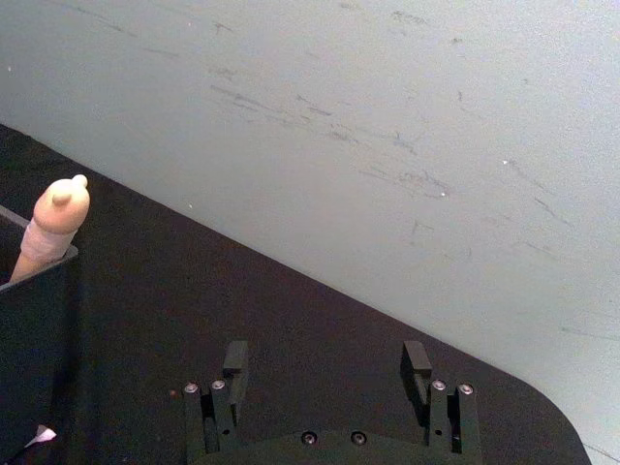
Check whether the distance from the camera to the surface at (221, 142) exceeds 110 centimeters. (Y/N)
N
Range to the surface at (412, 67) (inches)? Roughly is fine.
About 14 inches.
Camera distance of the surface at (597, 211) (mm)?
Somewhere near 354 millimeters.
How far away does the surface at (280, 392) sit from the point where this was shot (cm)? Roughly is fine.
Depth: 30 centimeters.
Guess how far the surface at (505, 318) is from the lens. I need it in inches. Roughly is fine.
It's about 16 inches away.
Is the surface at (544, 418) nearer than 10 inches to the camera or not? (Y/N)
N
